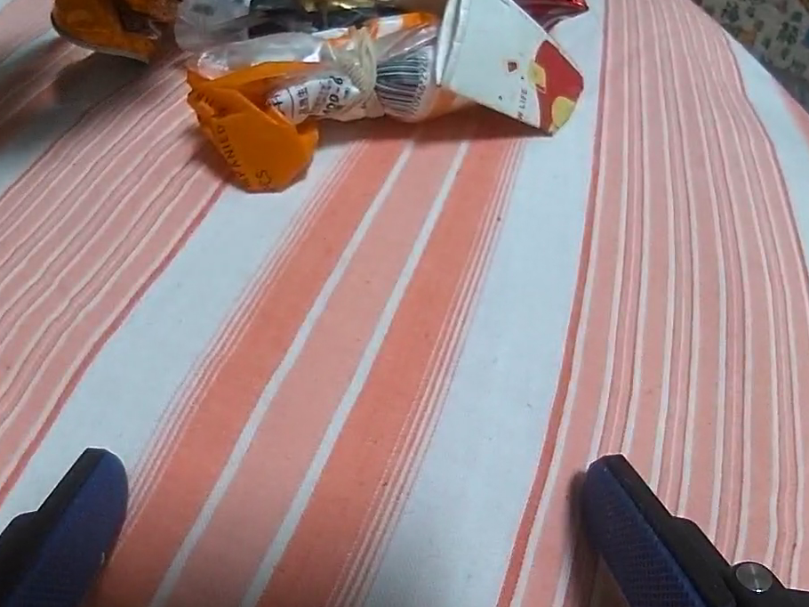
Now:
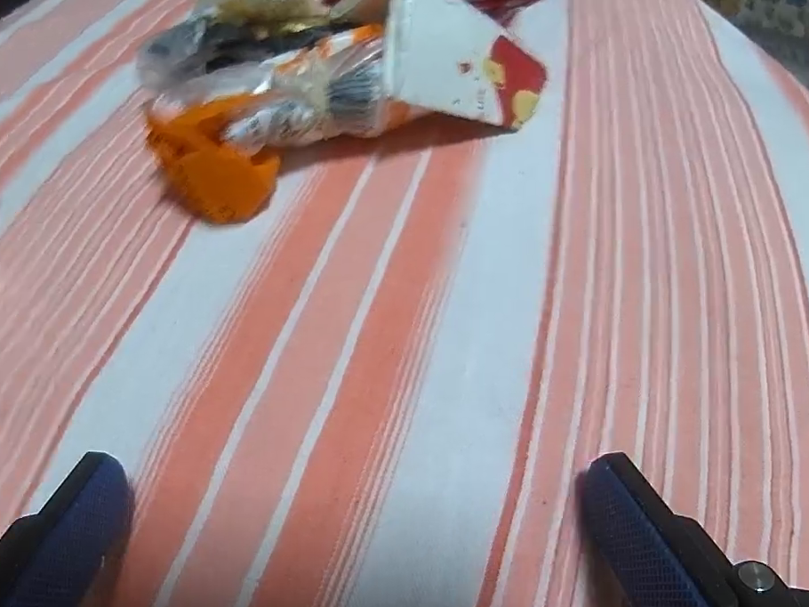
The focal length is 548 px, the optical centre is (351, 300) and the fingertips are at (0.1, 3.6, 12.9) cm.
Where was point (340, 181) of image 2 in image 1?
[377, 161]
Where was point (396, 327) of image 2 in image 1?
[430, 311]
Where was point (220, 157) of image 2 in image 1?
[265, 121]
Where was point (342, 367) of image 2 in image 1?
[374, 346]
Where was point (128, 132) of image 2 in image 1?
[162, 86]
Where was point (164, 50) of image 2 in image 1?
[207, 9]
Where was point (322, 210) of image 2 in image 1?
[358, 187]
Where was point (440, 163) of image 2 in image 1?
[477, 156]
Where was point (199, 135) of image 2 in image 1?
[243, 97]
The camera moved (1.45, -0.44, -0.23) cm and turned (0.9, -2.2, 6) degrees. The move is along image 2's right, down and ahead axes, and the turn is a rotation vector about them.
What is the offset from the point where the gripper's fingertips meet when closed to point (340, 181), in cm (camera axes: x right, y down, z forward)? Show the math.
In image 1: (377, 161)
Lens distortion: small
Without the rotation = (377, 161) rotated by (-0.9, 2.2, -6) degrees = (384, 167)
Disparity in x = 384 - 340 = 44 px
Pixels from centre = 384 - 351 = 33 px
Depth = (focal length × move right - pixels from centre × move ahead) / disparity = (548 × 1.45 - 33 × (-0.23)) / 44 = (794.6 - (-7.59)) / 44 = 802.19 / 44 = 18.2 cm
Right of the camera = (x - centre x) × depth / focal length = (340 - 351) × 18.2 / 548 = -0.4 cm
Down from the camera = (y - centre y) × depth / focal length = (181 - 300) × 18.2 / 548 = -4.0 cm
Offset = (right, down, depth) - fingertips = (-0.4, -4.0, 18.2) - (0.1, 3.6, 12.9) = (-0.5, -7.6, 5.3) cm
Between the fingers? no
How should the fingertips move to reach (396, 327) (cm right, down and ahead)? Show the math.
In image 1: (430, 311)
Lens distortion: small
Without the rotation = (430, 311) rotated by (-0.9, 2.2, -6) degrees = (453, 310)
Disparity in x = 453 - 396 = 57 px
Pixels from centre = 453 - 351 = 102 px
Depth = (focal length × move right - pixels from centre × move ahead) / disparity = (548 × 1.45 - 102 × (-0.23)) / 57 = (794.6 - (-23.46)) / 57 = 818.06 / 57 = 14.4 cm
Right of the camera = (x - centre x) × depth / focal length = (396 - 351) × 14.4 / 548 = 1.2 cm
Down from the camera = (y - centre y) × depth / focal length = (327 - 300) × 14.4 / 548 = 0.7 cm
Offset = (right, down, depth) - fingertips = (1.2, 0.7, 14.4) - (0.1, 3.6, 12.9) = (1.1, -2.9, 1.5) cm
Between the fingers? no
